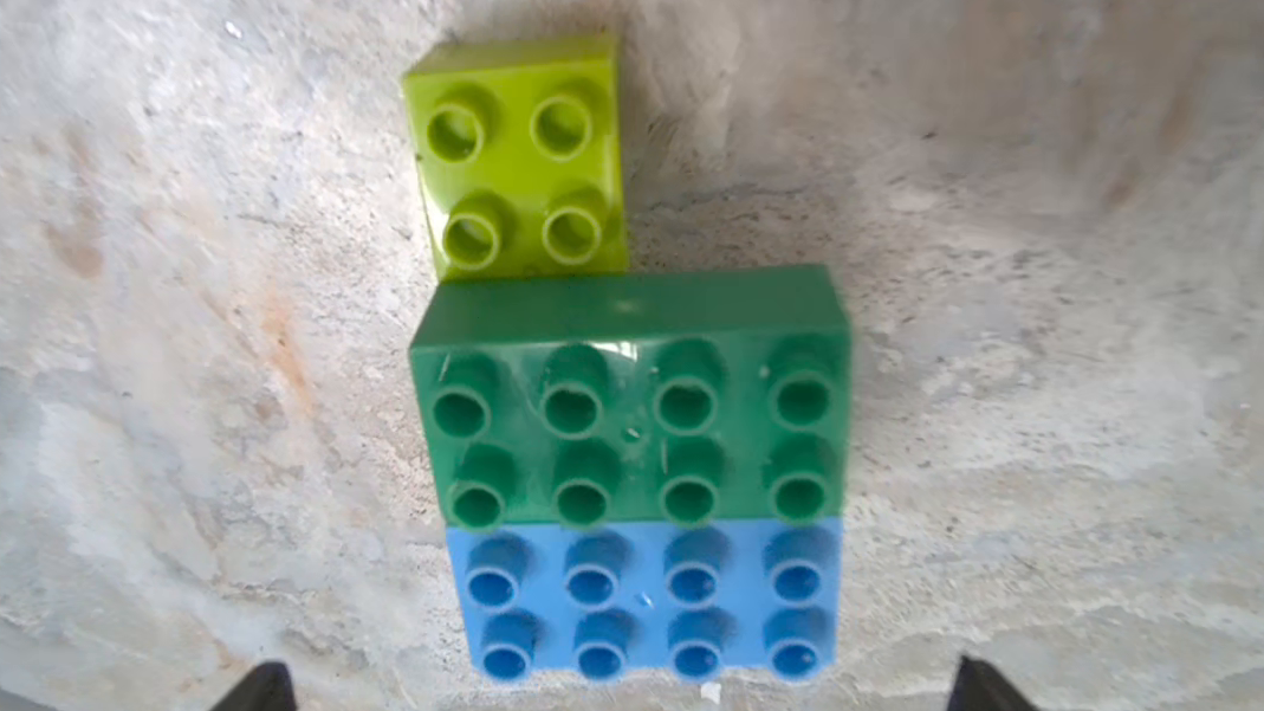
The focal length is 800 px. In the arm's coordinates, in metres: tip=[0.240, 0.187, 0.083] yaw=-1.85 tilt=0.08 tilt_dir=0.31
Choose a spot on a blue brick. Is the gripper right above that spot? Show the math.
Blue brick: at (624, 598)
Spot straight below the gripper: (624, 501)
Error right in the image ≈ 0.000 m
Error up in the image ≈ -0.020 m
Image right, in the arm's axes = (cos(yaw), sin(yaw)) = (cos(-1.85), sin(-1.85)) = (-0.276, -0.961)
Image up, in the arm's axes = (-sin(yaw), cos(yaw)) = (0.961, -0.276)
Move = error right × image right + error up × image up = 0.000 × (-0.276, -0.961) + (-0.020) × (0.961, -0.276) = (-0.019, 0.006) m
Goal = tip + move = (0.240, 0.187) + (-0.019, 0.006) = (0.221, 0.193) m
Length of the move = √((-0.019)² + 0.006²) = 0.01992 m
Lined up (within 0.02 m)? 0.01992 < 0.02, so yes
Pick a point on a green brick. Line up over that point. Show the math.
Green brick: at (609, 395)
Spot straight below the gripper: (624, 501)
Error right in the image ≈ -0.002 m
Error up in the image ≈ 0.019 m
Image right, in the arm's axes = (cos(yaw), sin(yaw)) = (cos(-1.85), sin(-1.85)) = (-0.276, -0.961)
Image up, in the arm's axes = (-sin(yaw), cos(yaw)) = (0.961, -0.276)
Move = error right × image right + error up × image up = -0.002 × (-0.276, -0.961) + 0.019 × (0.961, -0.276) = (0.019, -0.003) m
Goal = tip + move = (0.240, 0.187) + (0.019, -0.003) = (0.259, 0.184) m
Length of the move = √(0.019² + (-0.003)²) = 0.019 m
Already lined up (within 0.02 m)? 0.019 < 0.02, so yes
